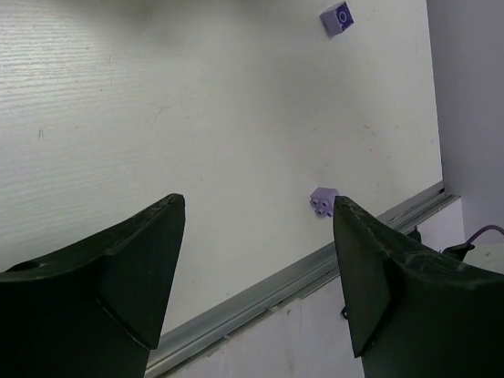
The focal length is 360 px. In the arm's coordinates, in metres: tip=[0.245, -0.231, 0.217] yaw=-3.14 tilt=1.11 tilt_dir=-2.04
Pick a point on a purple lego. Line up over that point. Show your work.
Purple lego: pixel (323, 198)
Going straight down, the gripper lands at: (102, 188)
Error right in the image ≈ 0.254 m
Error up in the image ≈ -0.016 m
Image right, in the arm's axes = (cos(yaw), sin(yaw)) = (cos(-3.14), sin(-3.14)) = (-1.000, -0.002)
Image up, in the arm's axes = (-sin(yaw), cos(yaw)) = (0.002, -1.000)
Move = error right × image right + error up × image up = 0.254 × (-1.000, -0.002) + (-0.016) × (0.002, -1.000) = (-0.254, 0.015) m
New position = tip + move = (0.245, -0.231) + (-0.254, 0.015) = (-0.009, -0.216) m
Distance to move = √((-0.254)² + 0.015²) = 0.254 m
Lined up before moving (within 0.02 m)? 0.254 ≥ 0.02, so no
